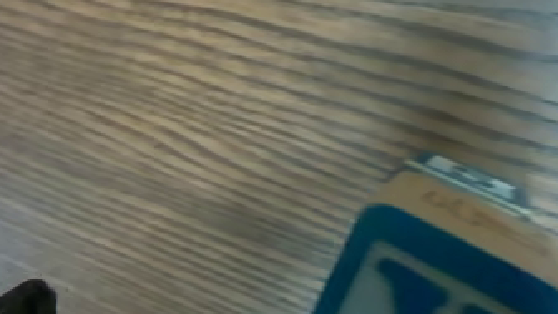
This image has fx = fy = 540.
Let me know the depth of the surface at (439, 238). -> roughly 7.1 centimeters
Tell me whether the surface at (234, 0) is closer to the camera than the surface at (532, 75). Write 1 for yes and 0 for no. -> 0
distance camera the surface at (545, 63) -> roughly 13.8 centimeters
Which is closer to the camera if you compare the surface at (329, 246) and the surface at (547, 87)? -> the surface at (547, 87)
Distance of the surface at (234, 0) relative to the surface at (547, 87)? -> roughly 9.5 centimeters
